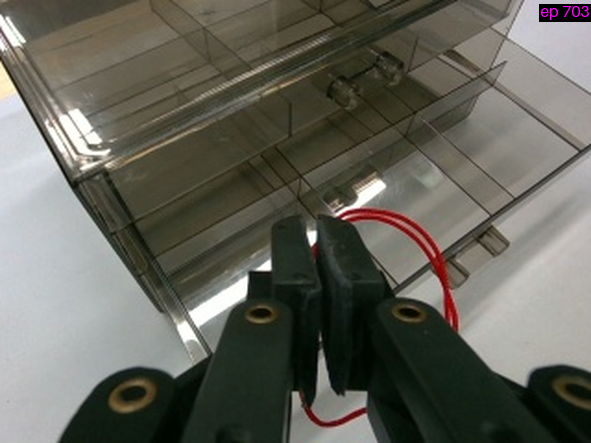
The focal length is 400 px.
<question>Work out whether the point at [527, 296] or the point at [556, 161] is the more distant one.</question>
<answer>The point at [556, 161].</answer>
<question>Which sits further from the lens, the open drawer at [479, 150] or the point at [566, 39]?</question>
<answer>The point at [566, 39].</answer>
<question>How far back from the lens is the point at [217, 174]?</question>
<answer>15.8 cm.</answer>
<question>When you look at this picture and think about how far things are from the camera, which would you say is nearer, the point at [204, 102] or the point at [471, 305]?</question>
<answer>The point at [204, 102].</answer>
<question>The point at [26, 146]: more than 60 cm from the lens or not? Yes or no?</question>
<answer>No.</answer>
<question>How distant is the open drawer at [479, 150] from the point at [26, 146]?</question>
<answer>30.7 cm.</answer>
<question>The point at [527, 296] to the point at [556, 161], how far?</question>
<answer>10.5 cm.</answer>
